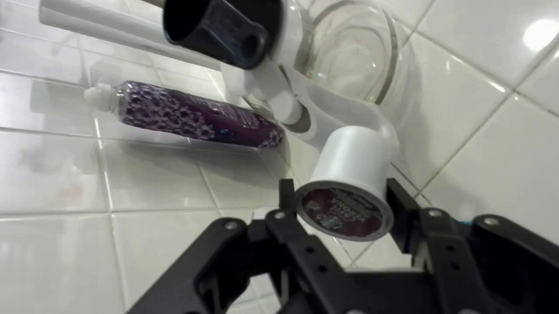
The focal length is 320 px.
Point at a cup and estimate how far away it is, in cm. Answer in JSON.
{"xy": [226, 32], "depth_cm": 21.6}
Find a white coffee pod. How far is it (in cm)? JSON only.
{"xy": [355, 158], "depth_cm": 15.1}
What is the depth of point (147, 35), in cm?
45.0
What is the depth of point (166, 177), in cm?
35.8
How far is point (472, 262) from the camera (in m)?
0.090
